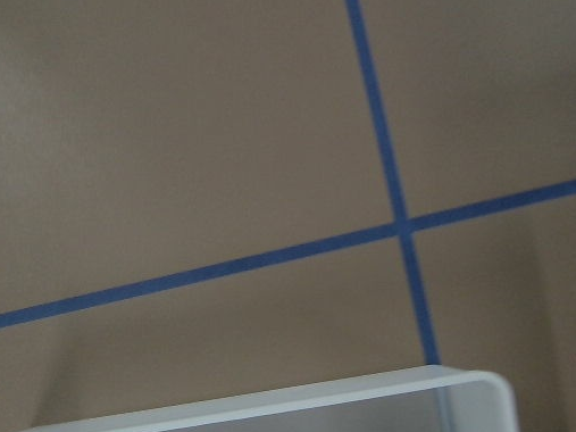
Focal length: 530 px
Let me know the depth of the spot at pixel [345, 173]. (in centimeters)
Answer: About 38.0 centimeters.
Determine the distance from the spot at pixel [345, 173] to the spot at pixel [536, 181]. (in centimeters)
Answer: ~13.4 centimeters
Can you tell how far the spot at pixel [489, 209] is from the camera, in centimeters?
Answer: 36.9 centimeters.
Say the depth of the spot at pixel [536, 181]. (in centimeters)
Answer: It's about 36.9 centimeters away.
